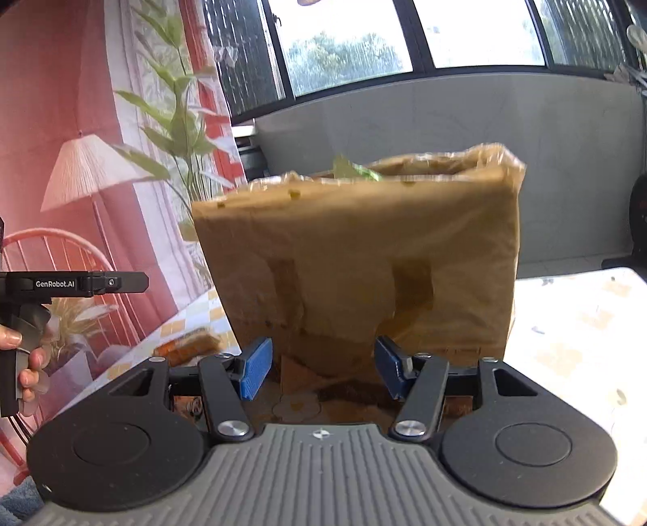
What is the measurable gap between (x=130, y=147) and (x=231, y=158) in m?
0.343

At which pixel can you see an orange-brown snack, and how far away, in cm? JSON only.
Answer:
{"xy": [190, 348], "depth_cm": 42.8}

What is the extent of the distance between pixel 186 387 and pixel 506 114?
156.1 centimetres

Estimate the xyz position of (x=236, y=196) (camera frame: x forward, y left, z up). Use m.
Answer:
(0.257, 0.075, 0.063)

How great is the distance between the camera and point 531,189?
1203 millimetres

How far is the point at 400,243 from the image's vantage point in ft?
0.635

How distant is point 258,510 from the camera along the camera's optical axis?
35 millimetres

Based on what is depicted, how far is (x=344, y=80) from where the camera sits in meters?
1.377

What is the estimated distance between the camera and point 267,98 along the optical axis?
5.061 feet

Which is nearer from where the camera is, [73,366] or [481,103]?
[73,366]

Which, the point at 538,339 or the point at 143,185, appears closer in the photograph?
the point at 538,339

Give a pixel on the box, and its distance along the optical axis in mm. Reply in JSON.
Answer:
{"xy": [364, 263], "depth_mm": 214}

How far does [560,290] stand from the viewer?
0.364 meters

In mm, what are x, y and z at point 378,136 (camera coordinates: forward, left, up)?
(1326, -276, 622)

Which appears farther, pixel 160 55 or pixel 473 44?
pixel 473 44

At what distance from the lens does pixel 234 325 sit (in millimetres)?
342

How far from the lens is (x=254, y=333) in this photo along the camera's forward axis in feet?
1.068

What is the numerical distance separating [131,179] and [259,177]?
2.999 ft

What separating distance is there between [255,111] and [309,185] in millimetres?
1609
